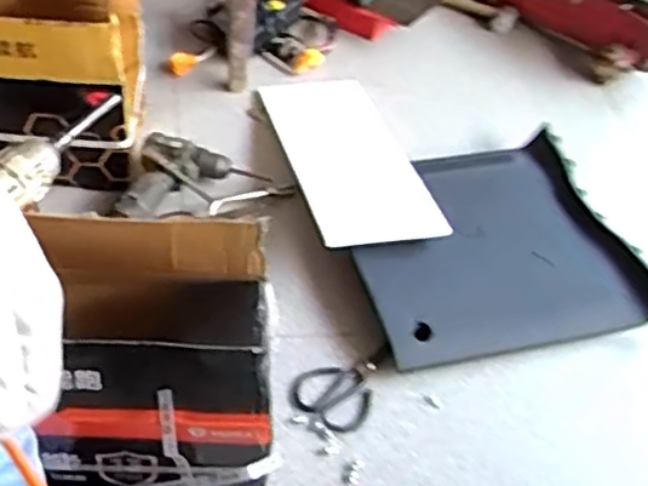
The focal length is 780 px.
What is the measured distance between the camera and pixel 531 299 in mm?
1098

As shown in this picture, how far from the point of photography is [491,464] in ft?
3.19

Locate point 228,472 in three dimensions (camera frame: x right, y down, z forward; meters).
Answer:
(-0.093, 0.223, 0.745)

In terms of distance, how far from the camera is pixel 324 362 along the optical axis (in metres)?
1.02

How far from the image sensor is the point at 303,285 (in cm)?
109.7

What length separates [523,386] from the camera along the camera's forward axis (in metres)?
1.07

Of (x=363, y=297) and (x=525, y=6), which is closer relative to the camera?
(x=363, y=297)

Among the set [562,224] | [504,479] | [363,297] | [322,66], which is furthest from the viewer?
[322,66]

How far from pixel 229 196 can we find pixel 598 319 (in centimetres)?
55.5

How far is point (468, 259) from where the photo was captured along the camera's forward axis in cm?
114.6

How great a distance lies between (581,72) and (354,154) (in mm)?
627

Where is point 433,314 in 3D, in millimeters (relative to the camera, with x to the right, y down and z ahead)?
(142, 95, 1051)

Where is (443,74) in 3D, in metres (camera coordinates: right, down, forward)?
(0.227, -0.322, 1.572)

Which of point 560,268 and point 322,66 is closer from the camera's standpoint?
point 560,268

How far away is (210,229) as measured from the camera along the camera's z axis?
0.79 metres

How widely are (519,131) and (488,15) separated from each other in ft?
1.13

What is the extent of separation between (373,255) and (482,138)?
442 mm

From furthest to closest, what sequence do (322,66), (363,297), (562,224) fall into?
(322,66) → (562,224) → (363,297)

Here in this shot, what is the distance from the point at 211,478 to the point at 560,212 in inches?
28.19

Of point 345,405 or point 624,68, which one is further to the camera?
point 624,68

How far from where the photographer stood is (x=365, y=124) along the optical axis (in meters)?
1.32

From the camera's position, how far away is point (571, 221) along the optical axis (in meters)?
1.21

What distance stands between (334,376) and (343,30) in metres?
0.84
